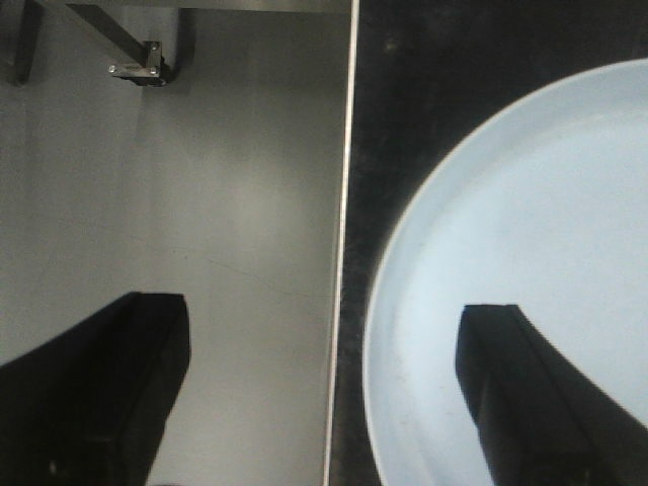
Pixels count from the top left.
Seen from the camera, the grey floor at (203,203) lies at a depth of 106 cm.
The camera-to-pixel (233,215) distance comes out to 105 cm.
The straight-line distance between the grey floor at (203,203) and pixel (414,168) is 92 cm.
